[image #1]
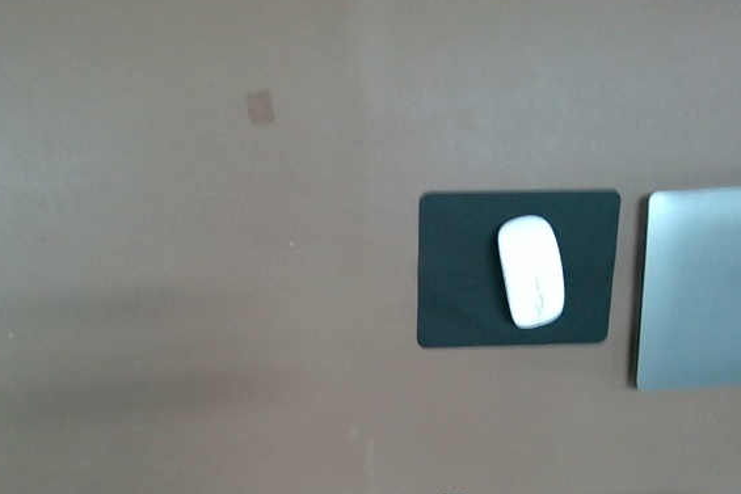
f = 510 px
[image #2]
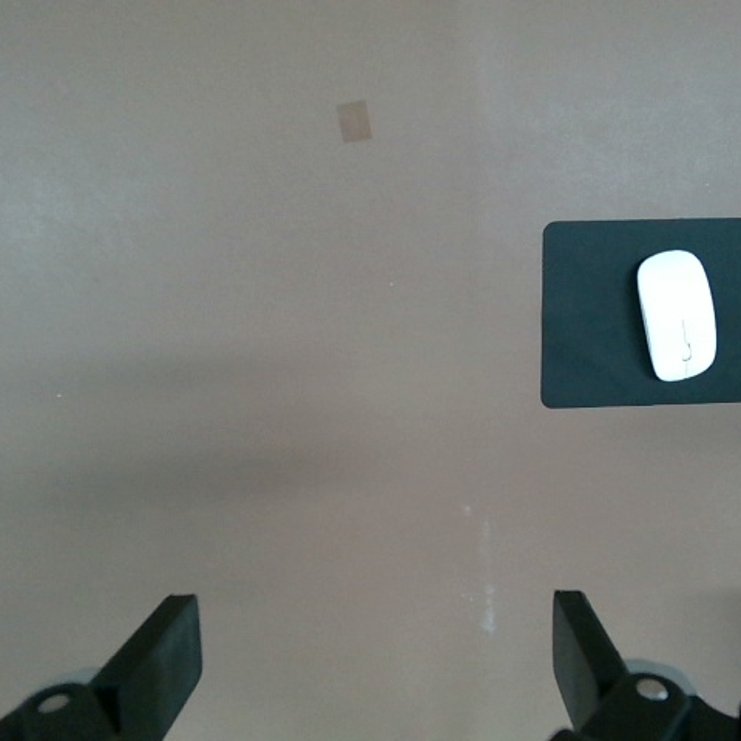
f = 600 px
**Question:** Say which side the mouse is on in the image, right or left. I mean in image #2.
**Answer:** right

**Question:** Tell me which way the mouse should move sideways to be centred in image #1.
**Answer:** left

